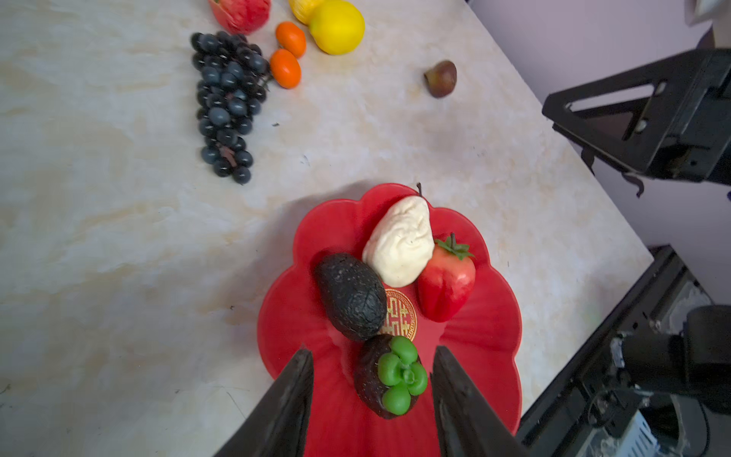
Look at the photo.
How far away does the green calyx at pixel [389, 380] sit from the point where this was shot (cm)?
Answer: 19.6 centimeters
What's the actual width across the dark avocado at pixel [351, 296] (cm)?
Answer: 5.3 centimeters
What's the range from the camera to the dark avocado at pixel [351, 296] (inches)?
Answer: 8.5 inches
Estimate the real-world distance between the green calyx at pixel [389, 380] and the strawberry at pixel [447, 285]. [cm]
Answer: 10.3 centimeters
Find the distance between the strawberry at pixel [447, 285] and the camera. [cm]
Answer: 25.7 centimeters
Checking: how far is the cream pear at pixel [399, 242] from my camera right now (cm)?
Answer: 24.1 centimeters
